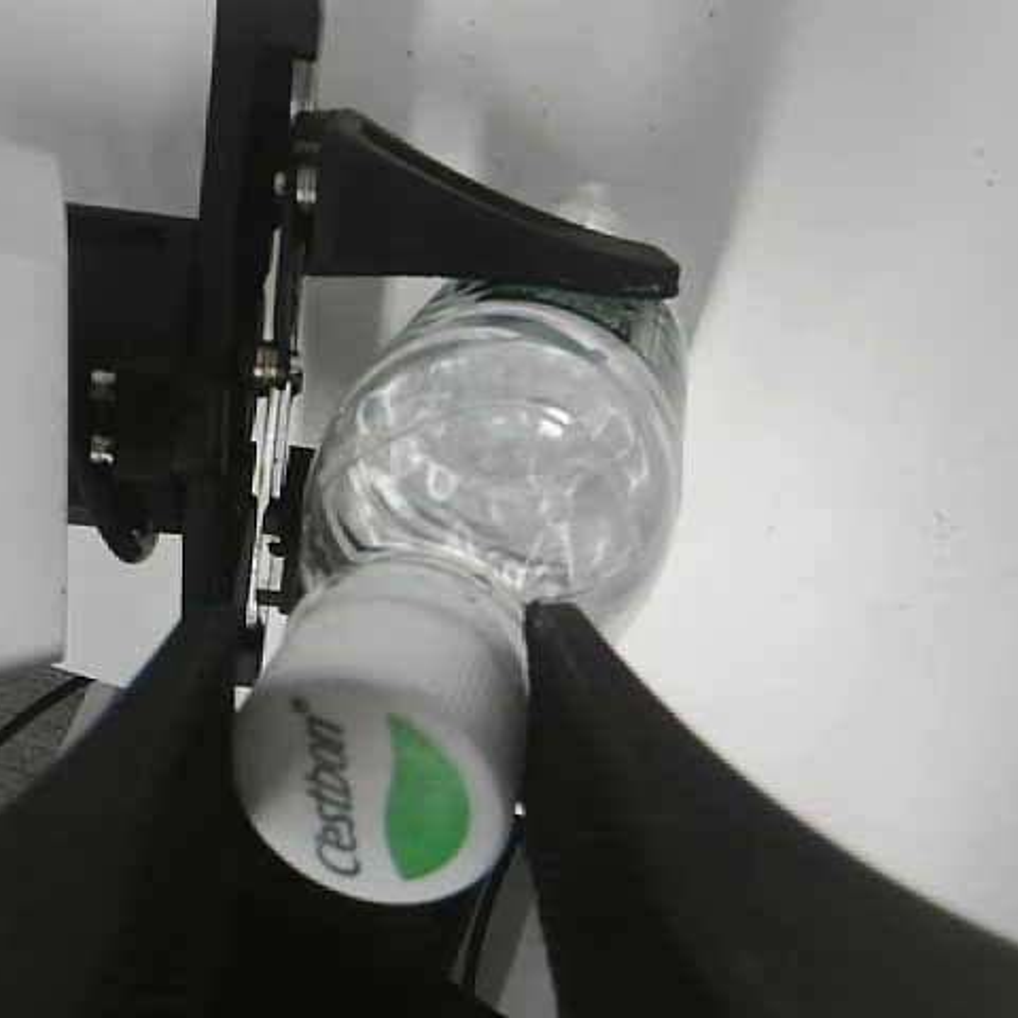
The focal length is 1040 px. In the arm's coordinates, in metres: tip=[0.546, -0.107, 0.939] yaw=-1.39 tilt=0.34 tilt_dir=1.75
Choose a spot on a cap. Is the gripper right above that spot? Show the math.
Cap: at (380, 775)
Where the gripper would land: (385, 687)
Error right in the image ≈ 0.004 m
Error up in the image ≈ -0.001 m
Image right, in the arm's axes = (cos(yaw), sin(yaw)) = (cos(-1.39), sin(-1.39)) = (0.180, -0.984)
Image up, in the arm's axes = (-sin(yaw), cos(yaw)) = (0.984, 0.180)
Move = error right · image right + error up · image up = 0.004 · (0.180, -0.984) + (-0.001) · (0.984, 0.180) = (0.000, -0.004) m
Goal = tip + move = (0.546, -0.107) + (0.000, -0.004) = (0.546, -0.111) m
Distance to move = √(0.000² + (-0.004)²) = 0.004 m
Lined up (within 0.02 m)? 0.004 < 0.02, so yes
